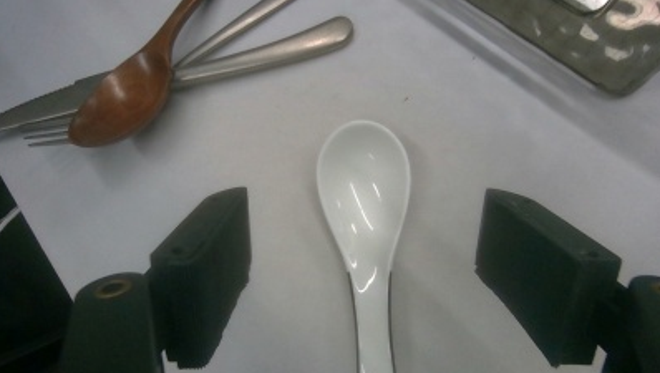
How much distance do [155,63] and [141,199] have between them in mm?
73

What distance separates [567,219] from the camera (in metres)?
0.16

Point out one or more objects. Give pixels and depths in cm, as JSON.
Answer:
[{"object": "glossy white ceramic soup spoon", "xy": [365, 204], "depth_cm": 17.4}]

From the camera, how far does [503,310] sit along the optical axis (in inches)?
6.09

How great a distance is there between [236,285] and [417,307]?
99 millimetres

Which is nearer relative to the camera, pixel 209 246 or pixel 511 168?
pixel 209 246

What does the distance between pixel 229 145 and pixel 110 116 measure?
5.9cm

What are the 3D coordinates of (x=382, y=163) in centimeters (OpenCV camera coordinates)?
(2.4, -1.1, 16.8)

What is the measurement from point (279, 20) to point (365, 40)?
55 mm

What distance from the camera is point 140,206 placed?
0.19 m

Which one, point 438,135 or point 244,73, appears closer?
point 438,135

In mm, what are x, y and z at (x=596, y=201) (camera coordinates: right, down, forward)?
(122, 7, 164)

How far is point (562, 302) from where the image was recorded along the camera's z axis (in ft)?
0.23

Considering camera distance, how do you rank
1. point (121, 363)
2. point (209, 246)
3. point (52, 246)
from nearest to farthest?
point (121, 363) < point (209, 246) < point (52, 246)

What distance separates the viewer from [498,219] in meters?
0.09

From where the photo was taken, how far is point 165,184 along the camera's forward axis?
0.19 meters

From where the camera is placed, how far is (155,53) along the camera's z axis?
0.19m

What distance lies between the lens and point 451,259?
164mm
